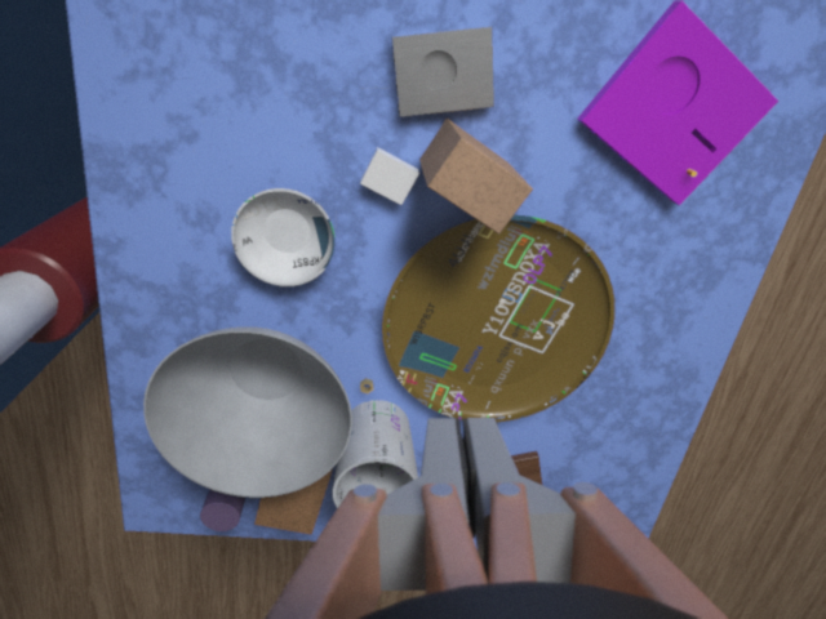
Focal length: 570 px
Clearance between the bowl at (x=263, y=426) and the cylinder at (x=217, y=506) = 85 millimeters
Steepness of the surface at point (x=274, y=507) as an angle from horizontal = 0°
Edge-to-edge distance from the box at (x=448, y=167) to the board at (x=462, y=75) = 6 millimeters
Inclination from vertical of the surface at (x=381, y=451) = 2°
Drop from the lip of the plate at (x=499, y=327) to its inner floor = 13 millimeters
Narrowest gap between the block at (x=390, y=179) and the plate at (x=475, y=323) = 40 millimeters
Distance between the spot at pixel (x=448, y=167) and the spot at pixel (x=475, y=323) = 195 millimeters
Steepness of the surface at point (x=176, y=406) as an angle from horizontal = 59°
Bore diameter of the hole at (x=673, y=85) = 43 millimeters
